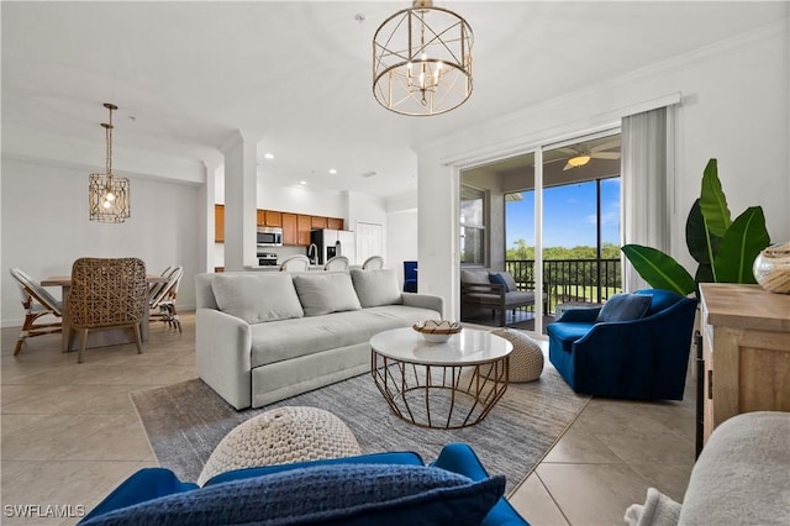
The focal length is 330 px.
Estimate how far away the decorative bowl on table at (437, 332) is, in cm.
205.8
